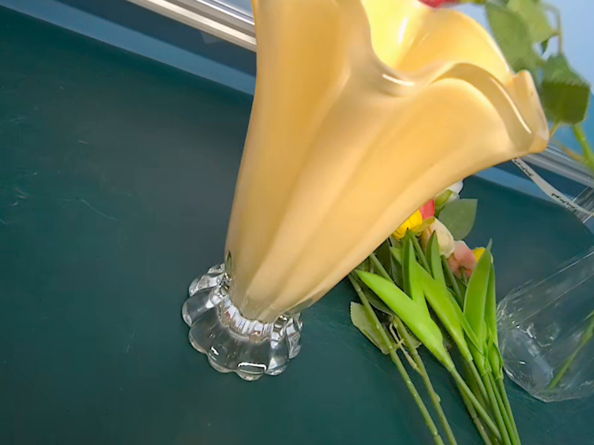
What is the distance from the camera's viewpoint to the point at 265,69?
0.18m

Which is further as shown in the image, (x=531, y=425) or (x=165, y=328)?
(x=531, y=425)

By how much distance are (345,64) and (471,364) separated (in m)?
0.30

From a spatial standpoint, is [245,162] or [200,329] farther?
[200,329]

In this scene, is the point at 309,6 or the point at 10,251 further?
the point at 10,251

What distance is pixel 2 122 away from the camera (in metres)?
0.33

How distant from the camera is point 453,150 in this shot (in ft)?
0.55

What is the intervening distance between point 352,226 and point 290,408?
0.467 feet

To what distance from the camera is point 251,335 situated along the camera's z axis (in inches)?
11.18

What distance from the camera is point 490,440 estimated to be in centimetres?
33.9

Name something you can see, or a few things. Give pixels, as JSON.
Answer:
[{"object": "clear vase", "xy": [563, 324]}]

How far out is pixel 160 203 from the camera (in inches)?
13.64

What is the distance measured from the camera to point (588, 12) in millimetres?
573

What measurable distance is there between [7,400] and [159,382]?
74 mm

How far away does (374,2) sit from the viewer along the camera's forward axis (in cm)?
21.9

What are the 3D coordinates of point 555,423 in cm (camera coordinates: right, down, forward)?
(23.5, 17.0, 38.5)

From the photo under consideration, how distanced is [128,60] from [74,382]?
323 millimetres

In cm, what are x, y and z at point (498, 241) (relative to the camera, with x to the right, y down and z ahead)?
(26.2, 2.3, 54.7)
